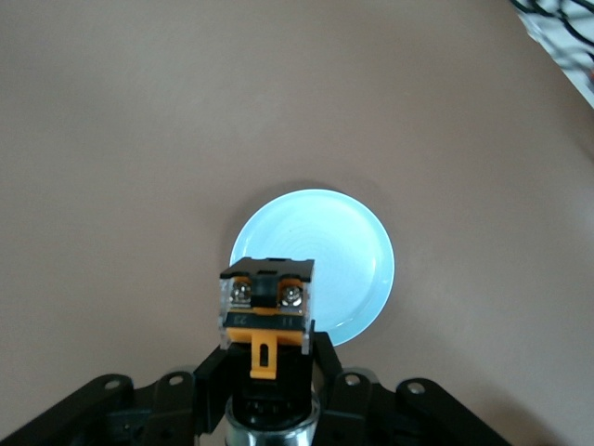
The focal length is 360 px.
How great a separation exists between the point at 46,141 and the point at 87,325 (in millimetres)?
202

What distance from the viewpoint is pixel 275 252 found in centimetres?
40.5

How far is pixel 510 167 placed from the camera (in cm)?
42.5

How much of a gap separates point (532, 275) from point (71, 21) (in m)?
0.59

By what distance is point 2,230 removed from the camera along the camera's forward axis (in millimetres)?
374

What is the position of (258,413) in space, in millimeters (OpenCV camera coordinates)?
(-14, 64, 123)

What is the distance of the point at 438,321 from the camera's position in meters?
0.45

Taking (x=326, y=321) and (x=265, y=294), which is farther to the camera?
(x=326, y=321)

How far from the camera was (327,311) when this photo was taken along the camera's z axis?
1.382ft

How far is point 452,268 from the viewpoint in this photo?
0.44 meters

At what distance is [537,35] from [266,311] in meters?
0.47

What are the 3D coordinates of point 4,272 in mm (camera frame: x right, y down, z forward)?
(-315, 49, 380)

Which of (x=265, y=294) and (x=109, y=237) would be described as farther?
(x=109, y=237)

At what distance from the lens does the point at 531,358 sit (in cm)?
47.0

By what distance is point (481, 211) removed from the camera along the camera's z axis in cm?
43.0

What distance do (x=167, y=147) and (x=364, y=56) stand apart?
0.762ft

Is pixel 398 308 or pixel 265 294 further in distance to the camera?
pixel 398 308

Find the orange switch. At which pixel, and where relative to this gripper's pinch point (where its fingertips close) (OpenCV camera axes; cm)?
[265, 312], offset (-0.1, -3.3, -4.0)
